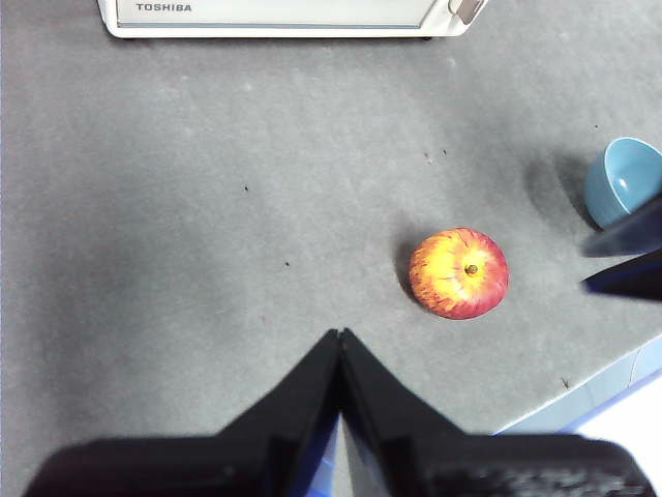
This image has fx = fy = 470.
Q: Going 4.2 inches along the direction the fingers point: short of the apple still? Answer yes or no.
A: Yes
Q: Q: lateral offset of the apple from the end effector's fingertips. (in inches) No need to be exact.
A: 4 inches right
